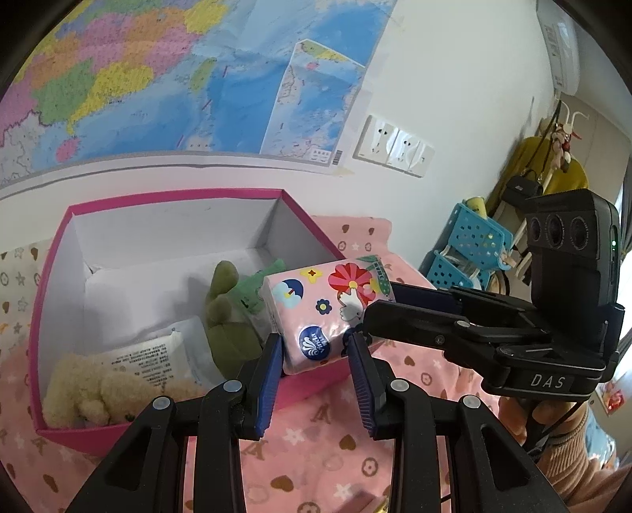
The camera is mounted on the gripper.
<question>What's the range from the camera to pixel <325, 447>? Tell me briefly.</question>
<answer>Pixel <325, 447> appears at a camera distance of 19.4 centimeters.</answer>
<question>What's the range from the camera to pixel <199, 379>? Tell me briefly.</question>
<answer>Pixel <199, 379> appears at a camera distance of 16.1 centimeters.</answer>
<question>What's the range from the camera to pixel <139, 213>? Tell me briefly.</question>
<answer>Pixel <139, 213> appears at a camera distance of 22.1 centimeters.</answer>
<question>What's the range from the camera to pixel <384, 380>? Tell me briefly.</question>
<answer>Pixel <384, 380> appears at a camera distance of 8.1 centimeters.</answer>
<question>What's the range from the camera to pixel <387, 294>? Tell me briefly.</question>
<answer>Pixel <387, 294> appears at a camera distance of 13.9 centimeters.</answer>
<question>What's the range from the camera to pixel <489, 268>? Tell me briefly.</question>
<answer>Pixel <489, 268> appears at a camera distance of 71.0 centimeters.</answer>
